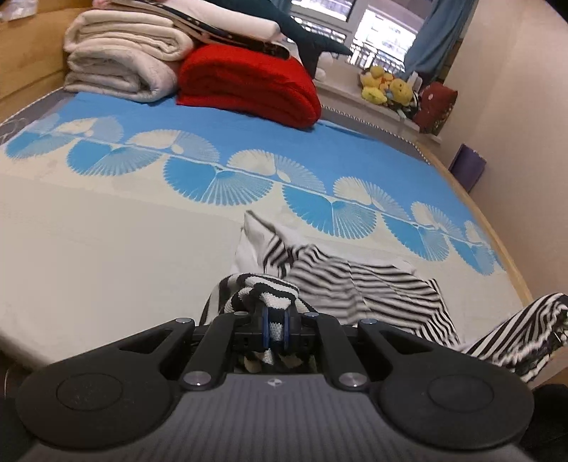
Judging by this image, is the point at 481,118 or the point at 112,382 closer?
the point at 112,382

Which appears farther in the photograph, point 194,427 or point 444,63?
point 444,63

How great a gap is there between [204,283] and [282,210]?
26.5 centimetres

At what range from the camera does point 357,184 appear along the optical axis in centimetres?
79.9

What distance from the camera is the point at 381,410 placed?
0.156ft

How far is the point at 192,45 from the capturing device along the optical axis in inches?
30.98

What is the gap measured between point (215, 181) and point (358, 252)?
1.186ft

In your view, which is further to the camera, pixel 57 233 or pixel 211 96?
pixel 211 96

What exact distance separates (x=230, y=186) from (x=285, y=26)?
0.829 meters

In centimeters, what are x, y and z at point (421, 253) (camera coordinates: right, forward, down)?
(39.0, 63.8, 4.2)

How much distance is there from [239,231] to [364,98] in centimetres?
133.7

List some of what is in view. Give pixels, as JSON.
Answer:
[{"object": "striped garment", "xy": [373, 284]}]

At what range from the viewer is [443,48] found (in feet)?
4.564

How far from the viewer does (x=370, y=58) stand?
5.963 feet

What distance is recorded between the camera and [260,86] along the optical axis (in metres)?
0.844

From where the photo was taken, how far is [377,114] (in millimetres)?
1392

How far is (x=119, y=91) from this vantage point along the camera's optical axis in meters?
0.777

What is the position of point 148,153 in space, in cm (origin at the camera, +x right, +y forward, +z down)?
(-33.1, 59.8, -21.8)
